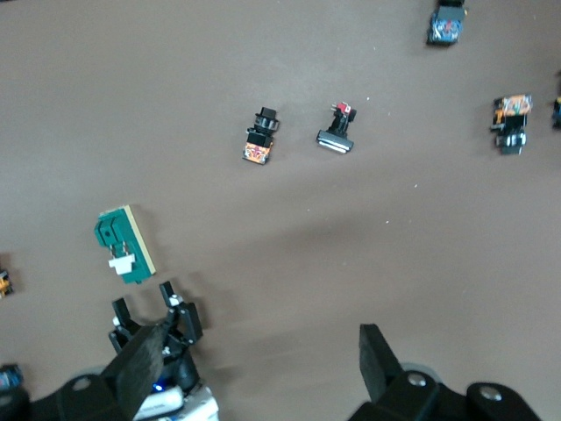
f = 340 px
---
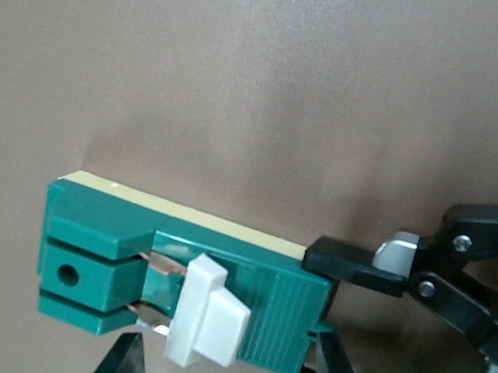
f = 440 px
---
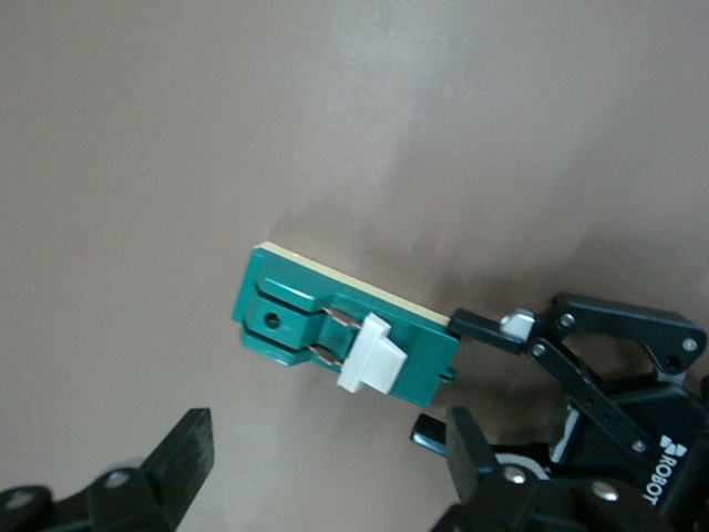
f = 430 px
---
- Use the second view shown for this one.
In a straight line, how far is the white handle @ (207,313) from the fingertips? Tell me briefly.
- Approximately 1.0 inches.
